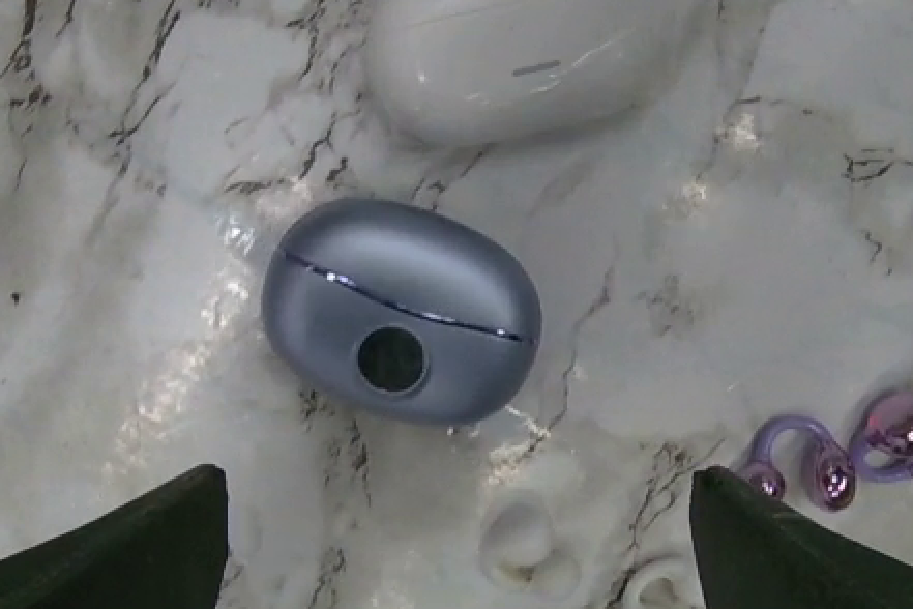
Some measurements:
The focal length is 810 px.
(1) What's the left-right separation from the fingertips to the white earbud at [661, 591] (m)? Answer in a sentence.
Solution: The lateral shift required before the jaws line up with the white earbud at [661, 591] is 0.054 m right.
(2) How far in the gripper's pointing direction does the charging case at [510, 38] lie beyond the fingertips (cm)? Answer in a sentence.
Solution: Along where the gripper points, the separation between its tips and the charging case at [510, 38] is 8.0 cm.
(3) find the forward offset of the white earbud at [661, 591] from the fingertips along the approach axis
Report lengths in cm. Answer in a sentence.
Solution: For the fingertips to be even with the white earbud at [661, 591], the arm must advance 2.1 cm.
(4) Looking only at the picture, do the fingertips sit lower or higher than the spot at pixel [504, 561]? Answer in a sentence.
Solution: The fingertips are higher in the picture.
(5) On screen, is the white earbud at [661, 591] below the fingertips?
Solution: Yes.
